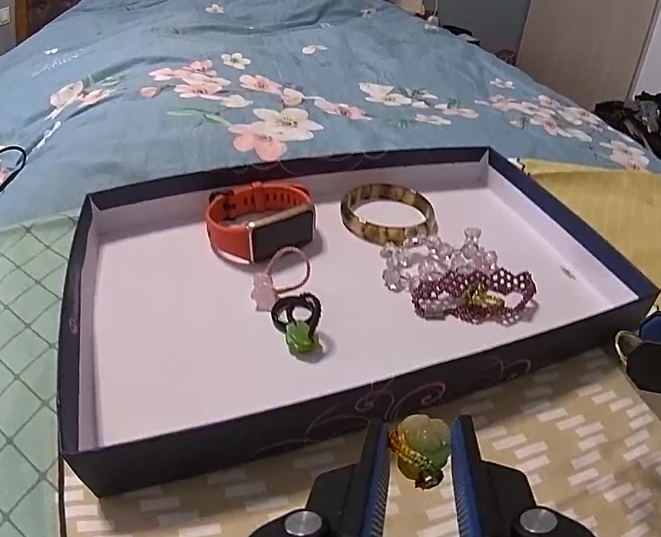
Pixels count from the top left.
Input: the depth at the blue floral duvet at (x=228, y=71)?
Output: Around 794 mm.
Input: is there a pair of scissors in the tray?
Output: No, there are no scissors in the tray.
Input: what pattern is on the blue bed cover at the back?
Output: Pink and white flowers
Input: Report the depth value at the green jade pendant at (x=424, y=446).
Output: Around 115 mm.
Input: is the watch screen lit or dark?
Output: The watch screen is dark.
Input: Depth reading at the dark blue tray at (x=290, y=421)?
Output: Around 163 mm.
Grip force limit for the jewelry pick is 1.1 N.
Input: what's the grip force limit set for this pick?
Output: 1.1 N
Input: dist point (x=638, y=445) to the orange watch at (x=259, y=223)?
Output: Around 224 mm.
